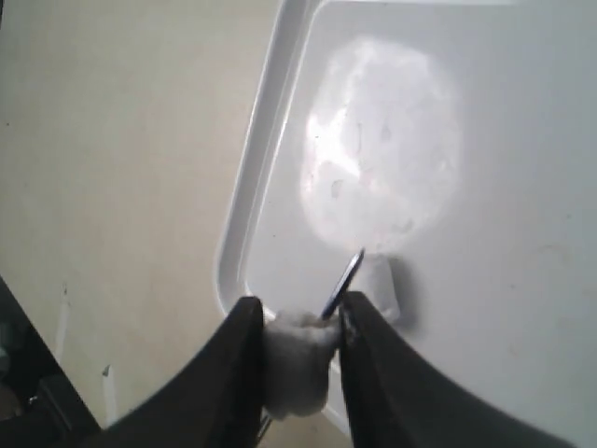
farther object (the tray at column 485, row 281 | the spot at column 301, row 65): spot at column 301, row 65
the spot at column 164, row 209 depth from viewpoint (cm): 33
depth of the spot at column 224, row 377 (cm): 8
